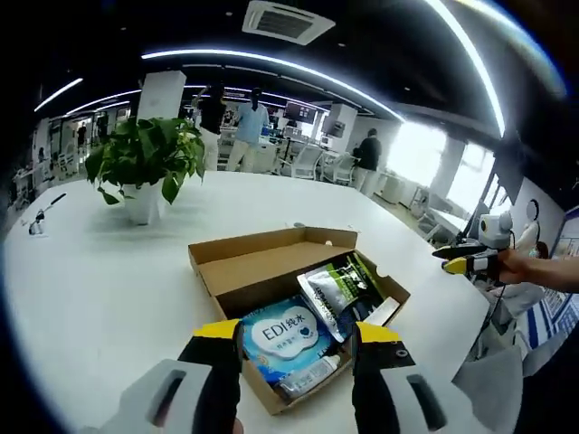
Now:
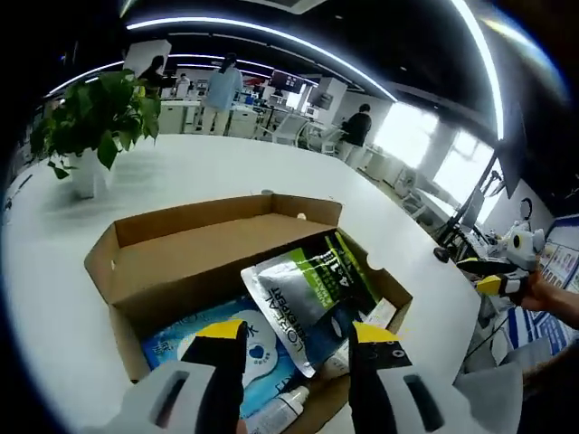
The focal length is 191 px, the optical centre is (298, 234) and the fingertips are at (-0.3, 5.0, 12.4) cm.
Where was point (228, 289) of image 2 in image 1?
[285, 291]
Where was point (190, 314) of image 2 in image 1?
[259, 307]
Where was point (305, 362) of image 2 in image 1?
[337, 333]
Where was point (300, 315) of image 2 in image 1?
[333, 304]
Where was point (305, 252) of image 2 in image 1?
[334, 266]
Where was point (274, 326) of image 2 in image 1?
[317, 311]
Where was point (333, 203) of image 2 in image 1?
[350, 232]
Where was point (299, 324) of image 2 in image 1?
[333, 310]
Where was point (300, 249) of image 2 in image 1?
[331, 264]
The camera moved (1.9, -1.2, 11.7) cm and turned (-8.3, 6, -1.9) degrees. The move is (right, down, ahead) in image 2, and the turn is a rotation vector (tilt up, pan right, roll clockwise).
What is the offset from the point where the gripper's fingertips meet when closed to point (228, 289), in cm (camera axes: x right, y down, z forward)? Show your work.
In image 1: (285, 291)
Lens distortion: too large to triangulate
Depth ~ 18.6 cm
Right of the camera ~ -7.4 cm
Down from the camera ~ 5.8 cm
Offset = (right, down, depth) - fingertips = (-7.4, 5.8, 18.6) - (-0.3, 5.0, 12.4) = (-7.1, 0.8, 6.2) cm
Between the fingers? no
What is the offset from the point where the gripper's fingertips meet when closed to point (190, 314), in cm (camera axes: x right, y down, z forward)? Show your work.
In image 1: (259, 307)
Lens distortion: too large to triangulate
Depth ~ 15.9 cm
Right of the camera ~ -10.9 cm
Down from the camera ~ 8.1 cm
Offset = (right, down, depth) - fingertips = (-10.9, 8.1, 15.9) - (-0.3, 5.0, 12.4) = (-10.6, 3.1, 3.5) cm
Between the fingers? no
